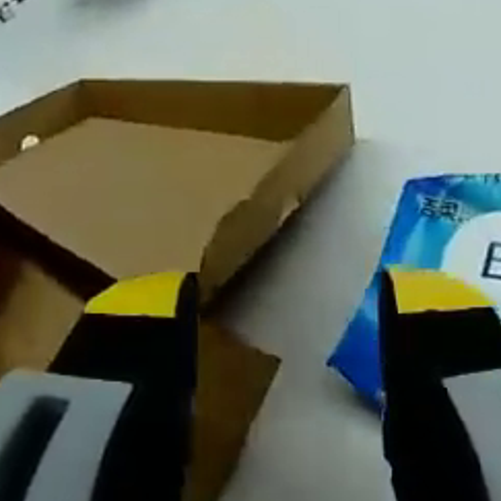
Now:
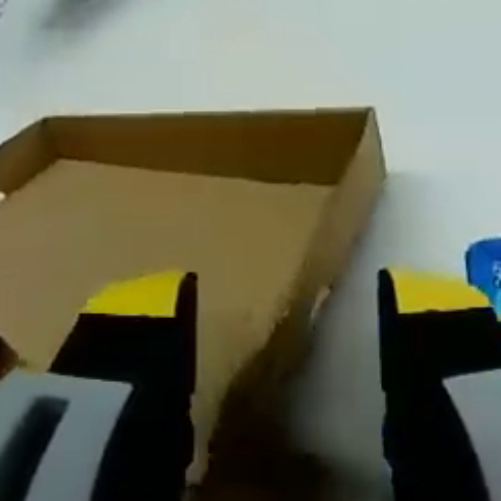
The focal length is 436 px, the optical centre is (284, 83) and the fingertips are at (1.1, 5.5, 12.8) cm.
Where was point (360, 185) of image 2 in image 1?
[330, 138]
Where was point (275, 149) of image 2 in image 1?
[271, 111]
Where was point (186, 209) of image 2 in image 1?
[197, 152]
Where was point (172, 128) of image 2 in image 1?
[193, 90]
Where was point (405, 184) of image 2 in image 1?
[369, 148]
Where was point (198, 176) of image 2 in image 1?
[206, 132]
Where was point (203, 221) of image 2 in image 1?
[209, 161]
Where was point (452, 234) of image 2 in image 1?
[397, 184]
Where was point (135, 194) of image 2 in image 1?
[156, 141]
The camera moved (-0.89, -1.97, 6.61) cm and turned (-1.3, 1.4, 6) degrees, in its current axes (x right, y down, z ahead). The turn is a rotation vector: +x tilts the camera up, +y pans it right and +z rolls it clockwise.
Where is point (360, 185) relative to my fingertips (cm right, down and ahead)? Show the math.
Match in image 1: (330, 138)
Lens distortion: small
With the camera's turn undone = (330, 138) rotated by (1.3, -1.4, -6) degrees = (324, 123)
Shift in y = 123 − 185 = -62 px
Pixels from centre = 123 − 83 = 40 px
Depth = (focal length × move down − pixels from centre × move ahead) / shift = (436 × (-1.97) − 40 × 6.61) / (-62) = (-858.92 − 264.4) / (-62) = -1123.32 / (-62) = 18.1 cm
Right of the camera ≈ 3.3 cm
Down from the camera ≈ 4.4 cm
Offset = (right, down, depth) − fingertips = (3.3, 4.4, 18.1) − (1.1, 5.5, 12.8) = (2.2, -1.1, 5.3) cm
Between the fingers? no
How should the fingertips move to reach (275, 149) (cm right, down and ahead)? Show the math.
Match in image 1: (271, 111)
Lens distortion: small
With the camera's turn undone = (271, 111) rotated by (1.3, -1.4, -6) degrees = (263, 103)
Shift in y = 103 − 149 = -46 px
Pixels from centre = 103 − 83 = 20 px
Depth = (focal length × move down − pixels from centre × move ahead) / shift = (436 × (-1.97) − 20 × 6.61) / (-46) = (-858.92 − 132.2) / (-46) = -991.12 / (-46) = 21.5 cm
Right of the camera = (x − centre x) × depth / focal length = (275 − 284) × 21.5 / 436 = -0.4 cm
Down from the camera = (y − centre y) × depth / focal length = (149 − 83) × 21.5 / 436 = 3.3 cm
Offset = (right, down, depth) − fingertips = (-0.4, 3.3, 21.5) − (1.1, 5.5, 12.8) = (-1.5, -2.2, 8.7) cm
Between the fingers? no
